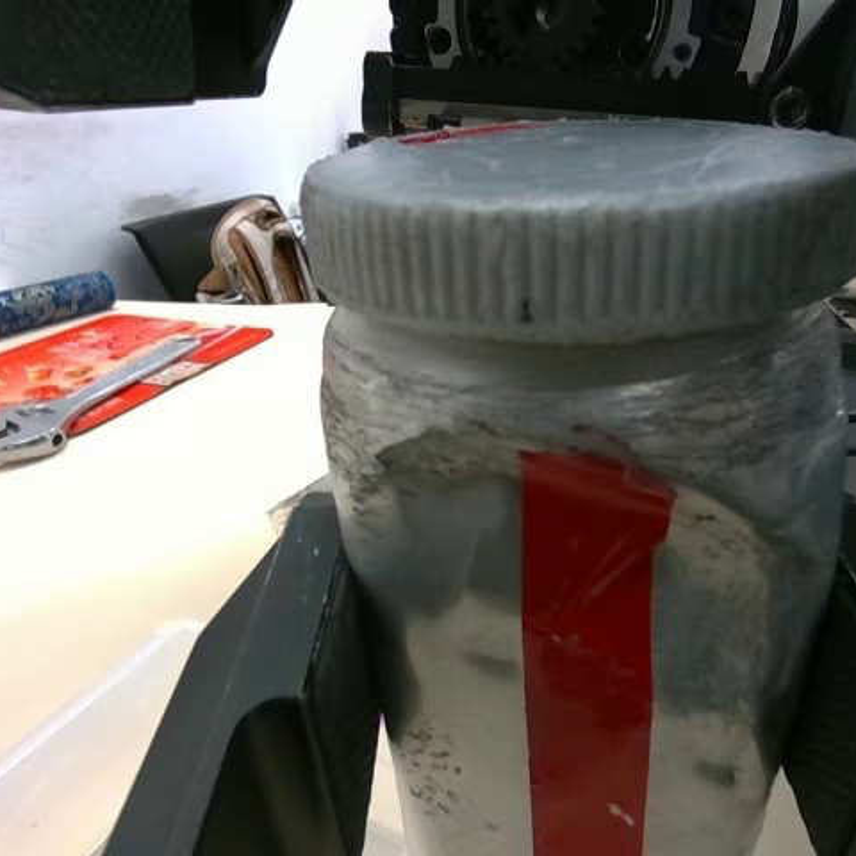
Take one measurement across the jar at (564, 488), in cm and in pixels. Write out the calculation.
Real size: about 4.6 cm
Endpoints: (334, 488), (840, 488)
Size in the image = 840 - 334 = 506 px
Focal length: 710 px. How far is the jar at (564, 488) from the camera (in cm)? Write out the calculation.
Distance from the camera = focal length * real size / size in the image = 710 * 4.6 / 506 = 6.5 cm
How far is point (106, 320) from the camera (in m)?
0.83
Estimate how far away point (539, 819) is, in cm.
7.4
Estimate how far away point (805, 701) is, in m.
0.07
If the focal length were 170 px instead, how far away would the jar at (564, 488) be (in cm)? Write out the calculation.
Distance from the camera = focal length * real size / size in the image = 170 * 4.6 / 506 = 1.5 cm
